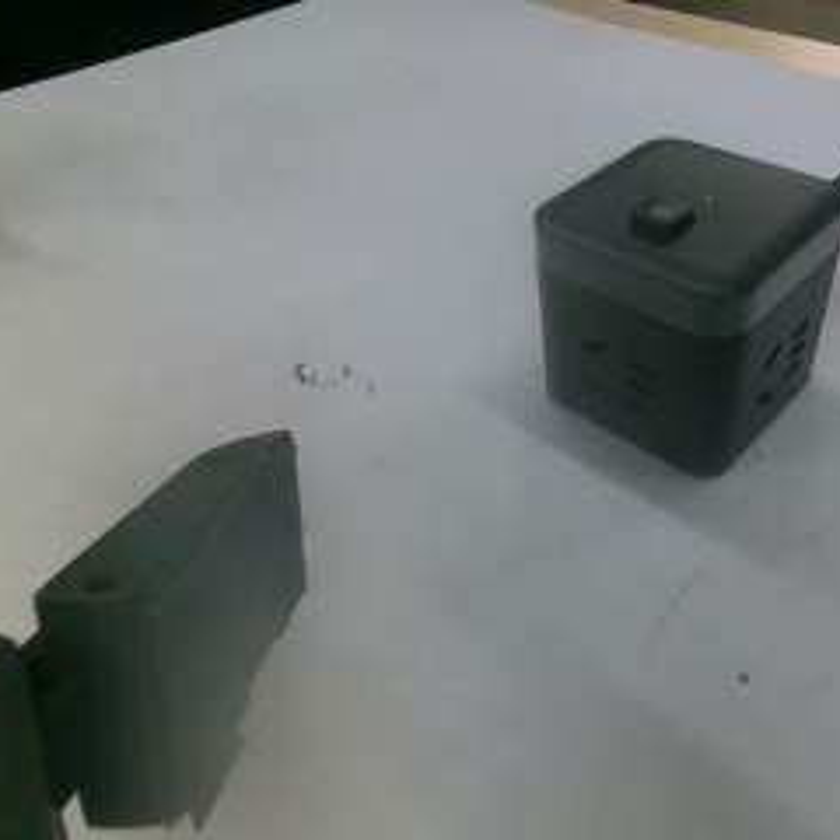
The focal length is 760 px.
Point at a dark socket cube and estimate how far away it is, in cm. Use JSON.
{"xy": [691, 323], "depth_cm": 16.3}
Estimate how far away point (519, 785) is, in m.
0.14
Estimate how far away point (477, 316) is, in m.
0.25
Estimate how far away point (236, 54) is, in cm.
46.0
